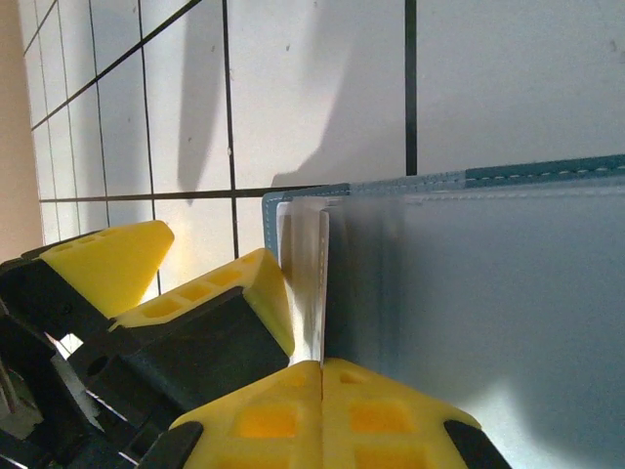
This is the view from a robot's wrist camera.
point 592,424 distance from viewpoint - 89 millimetres.
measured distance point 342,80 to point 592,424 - 122 millimetres.
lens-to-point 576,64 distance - 86 millimetres.
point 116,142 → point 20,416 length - 240 millimetres.
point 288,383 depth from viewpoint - 78 millimetres.
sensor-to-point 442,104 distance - 110 millimetres.
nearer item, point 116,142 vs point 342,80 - Point 342,80.
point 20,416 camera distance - 110 millimetres.
